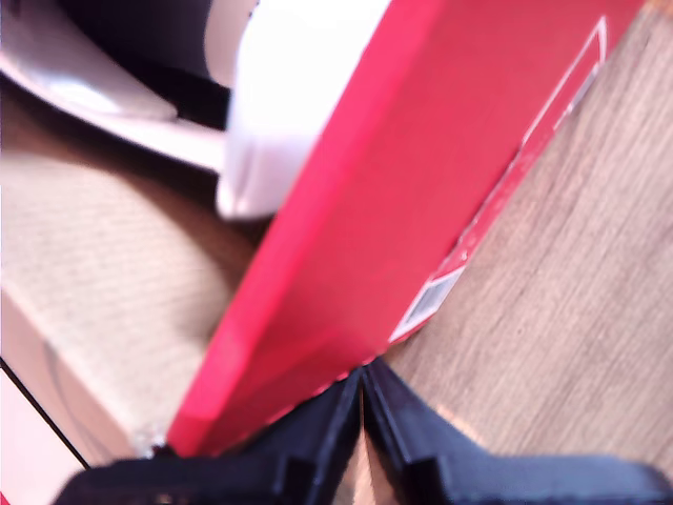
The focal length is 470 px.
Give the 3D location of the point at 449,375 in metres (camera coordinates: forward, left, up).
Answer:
(0.138, -0.029, -0.033)

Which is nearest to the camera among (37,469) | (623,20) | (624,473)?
(624,473)

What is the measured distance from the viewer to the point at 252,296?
6.2 cm

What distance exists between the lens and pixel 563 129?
0.117 meters

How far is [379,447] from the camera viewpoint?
0.098 m

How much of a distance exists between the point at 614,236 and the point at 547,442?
0.187ft

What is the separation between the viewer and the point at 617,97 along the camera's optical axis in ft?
0.362

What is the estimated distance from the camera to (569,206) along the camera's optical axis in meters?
0.118

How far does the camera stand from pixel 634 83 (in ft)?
0.356

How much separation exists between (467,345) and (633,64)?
3.14 inches

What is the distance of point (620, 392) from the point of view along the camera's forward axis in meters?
0.117

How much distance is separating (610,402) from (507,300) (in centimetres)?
3.4

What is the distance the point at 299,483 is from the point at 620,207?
9.6 cm

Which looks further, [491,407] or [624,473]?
[491,407]

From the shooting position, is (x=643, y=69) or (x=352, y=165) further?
(x=643, y=69)

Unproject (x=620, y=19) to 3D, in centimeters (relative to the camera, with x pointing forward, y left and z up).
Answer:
(10.0, -5.7, 5.1)

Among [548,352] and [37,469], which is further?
[37,469]

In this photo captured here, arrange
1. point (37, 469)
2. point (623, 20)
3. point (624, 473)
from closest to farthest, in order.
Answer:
point (624, 473), point (623, 20), point (37, 469)

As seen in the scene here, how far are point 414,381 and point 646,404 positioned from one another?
0.059 metres

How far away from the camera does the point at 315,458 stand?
3.04 inches

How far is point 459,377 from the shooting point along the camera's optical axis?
0.137 meters

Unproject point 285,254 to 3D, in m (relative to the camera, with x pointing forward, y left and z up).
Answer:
(0.060, 0.008, 0.001)
